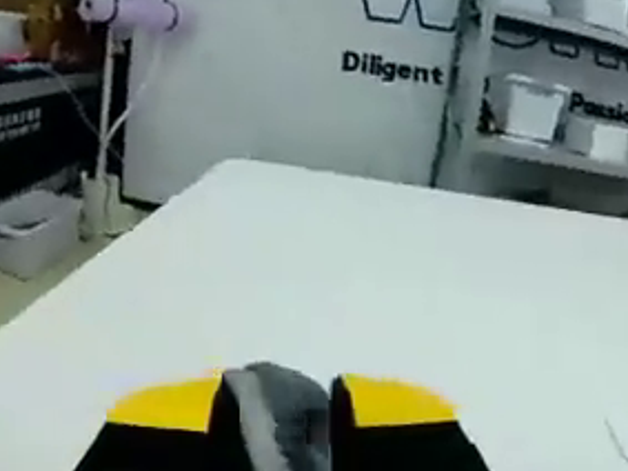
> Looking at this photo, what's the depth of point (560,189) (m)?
2.362 m
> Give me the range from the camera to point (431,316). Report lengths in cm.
40.3 cm
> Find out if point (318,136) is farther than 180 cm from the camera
yes
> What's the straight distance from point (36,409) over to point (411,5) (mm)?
2396 mm
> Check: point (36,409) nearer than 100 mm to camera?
no
